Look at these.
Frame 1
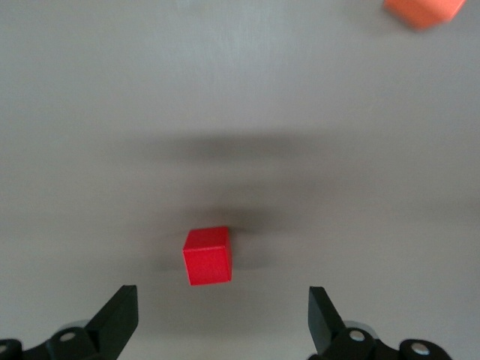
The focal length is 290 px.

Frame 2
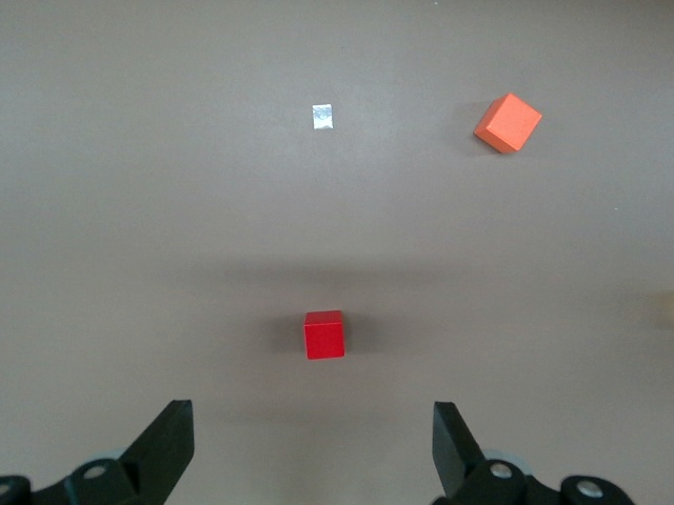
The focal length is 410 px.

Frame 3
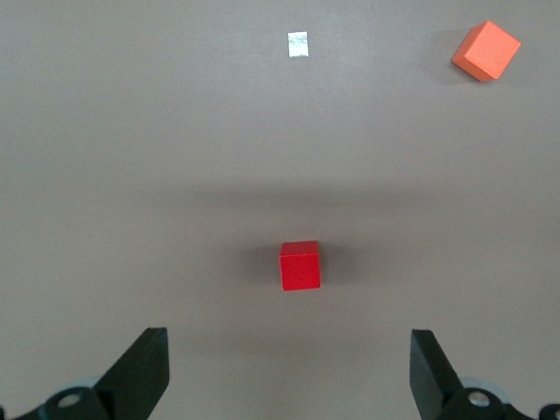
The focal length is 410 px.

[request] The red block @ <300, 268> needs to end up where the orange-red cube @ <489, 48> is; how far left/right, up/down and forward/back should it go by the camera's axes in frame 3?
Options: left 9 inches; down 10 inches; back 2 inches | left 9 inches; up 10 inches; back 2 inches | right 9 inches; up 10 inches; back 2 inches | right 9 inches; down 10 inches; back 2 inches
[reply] right 9 inches; up 10 inches; back 2 inches
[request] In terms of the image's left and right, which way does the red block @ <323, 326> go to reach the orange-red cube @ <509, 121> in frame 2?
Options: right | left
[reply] right
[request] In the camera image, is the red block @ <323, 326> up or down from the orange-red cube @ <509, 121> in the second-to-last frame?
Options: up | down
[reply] down
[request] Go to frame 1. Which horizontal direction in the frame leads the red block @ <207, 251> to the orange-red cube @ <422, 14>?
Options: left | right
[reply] right
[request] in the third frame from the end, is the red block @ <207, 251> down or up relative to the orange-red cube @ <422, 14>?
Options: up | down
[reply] down
